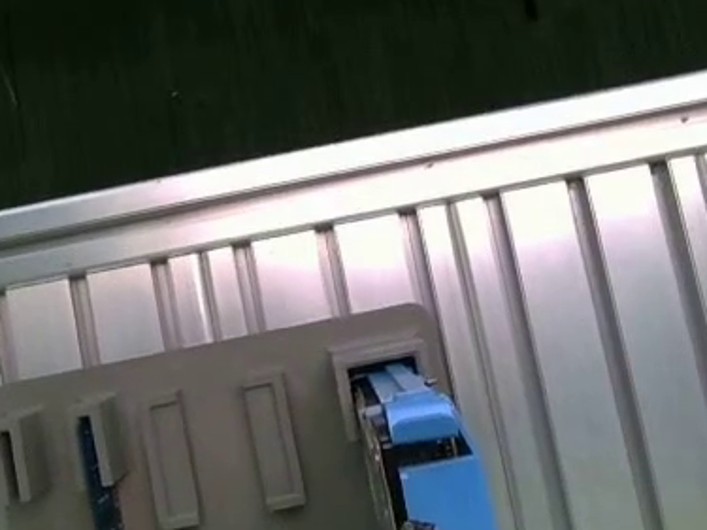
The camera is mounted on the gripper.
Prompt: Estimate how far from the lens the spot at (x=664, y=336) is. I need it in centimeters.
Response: Maybe 35.2 cm.

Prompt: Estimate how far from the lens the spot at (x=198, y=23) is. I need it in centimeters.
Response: Maybe 112.0 cm.

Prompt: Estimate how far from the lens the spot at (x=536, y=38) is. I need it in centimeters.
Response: Maybe 113.2 cm.

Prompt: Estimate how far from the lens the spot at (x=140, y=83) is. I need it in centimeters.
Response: Maybe 111.7 cm.

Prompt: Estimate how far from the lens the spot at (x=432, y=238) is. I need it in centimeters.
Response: Maybe 34.6 cm.

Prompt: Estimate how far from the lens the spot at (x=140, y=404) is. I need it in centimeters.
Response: Maybe 32.4 cm.

